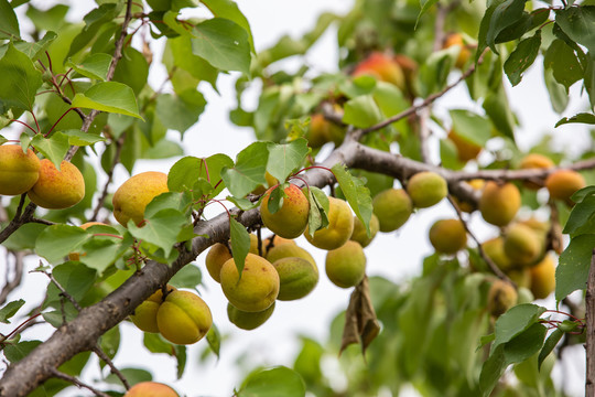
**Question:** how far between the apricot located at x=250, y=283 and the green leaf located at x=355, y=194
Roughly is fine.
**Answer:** 10 centimetres

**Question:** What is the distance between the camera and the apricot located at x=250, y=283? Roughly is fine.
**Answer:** 69 centimetres

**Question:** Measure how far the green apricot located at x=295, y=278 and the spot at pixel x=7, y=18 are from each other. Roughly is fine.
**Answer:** 29 centimetres

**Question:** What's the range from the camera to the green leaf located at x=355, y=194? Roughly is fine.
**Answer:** 70 centimetres

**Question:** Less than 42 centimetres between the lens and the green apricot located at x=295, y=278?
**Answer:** no

